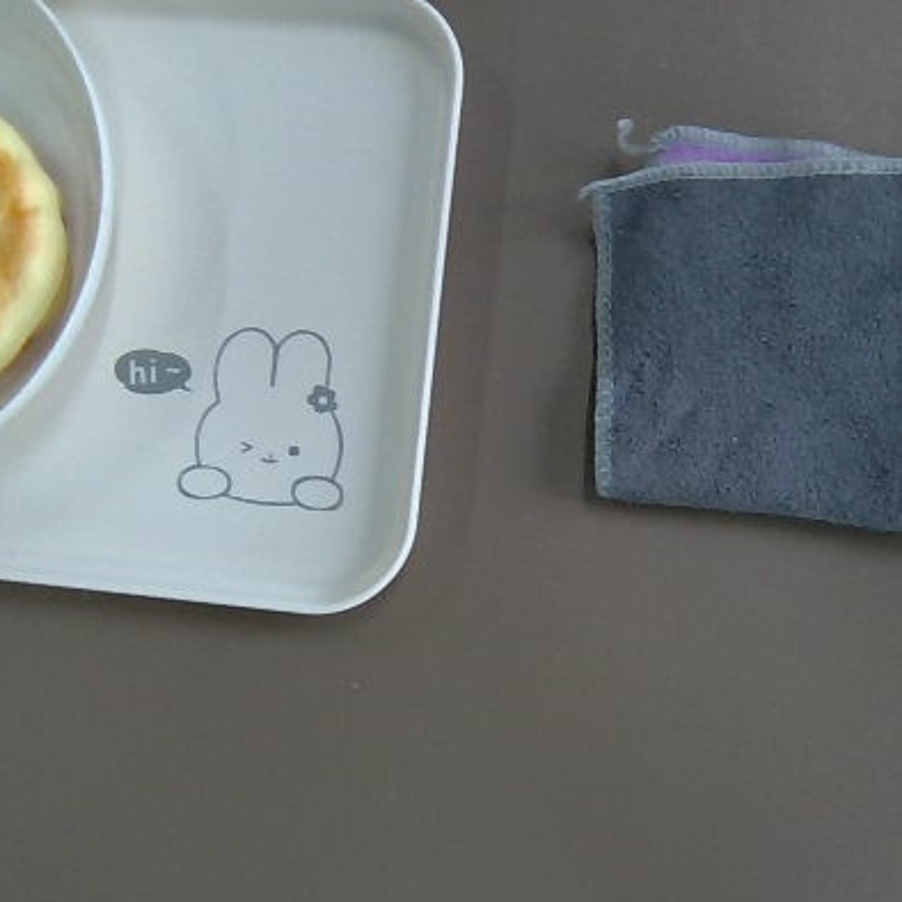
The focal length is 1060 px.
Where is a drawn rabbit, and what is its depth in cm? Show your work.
Position in the image: (273, 422)
Edges: (260, 505), (267, 333)
Span in pixels = sqrt((267 - 260)^2 + (505 - 333)^2) = 172 px
Physical span: about 6.1 cm
Distance = focal length * physical span / span in pixels = 1060 * 6.1 / 172 = 37.6 cm
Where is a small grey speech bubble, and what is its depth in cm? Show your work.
Position in the image: (156, 367)
Edges: (115, 373), (191, 373)
Span in pixels = 191 - 115 = 76 px
Physical span: about 2.8 cm
Distance = focal length * physical span / span in pixels = 1060 * 2.8 / 76 = 39.1 cm
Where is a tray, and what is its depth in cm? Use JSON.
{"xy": [298, 156], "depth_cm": 37.7}
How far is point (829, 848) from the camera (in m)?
0.347
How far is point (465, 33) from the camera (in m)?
0.375
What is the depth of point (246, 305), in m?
0.376
